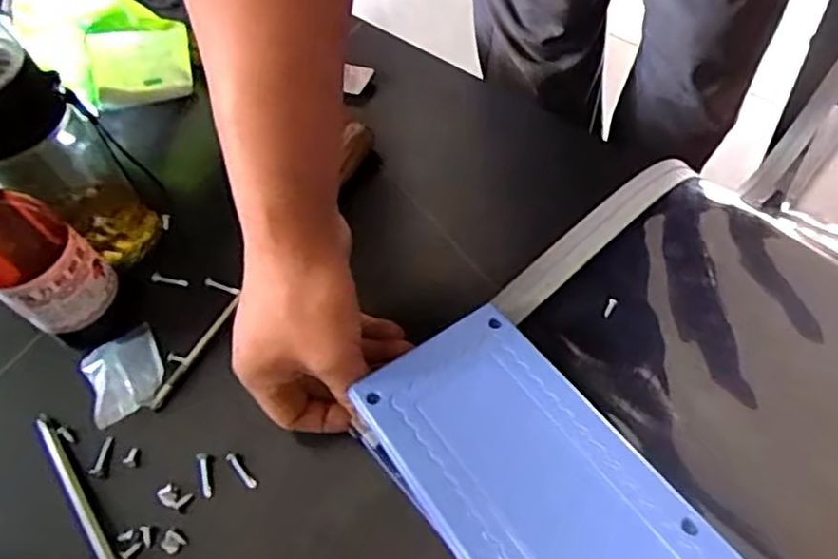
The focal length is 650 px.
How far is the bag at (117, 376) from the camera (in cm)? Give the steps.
Edge pixels: (144, 324), (98, 428)
Physical span ≈ 7.3 cm
Span in pixels = √((144 - 98)² + (428 - 324)²) = 114 px
Distance from the camera = focal length × physical span / span in pixels = 650 × 7.3 / 114 = 41.6 cm
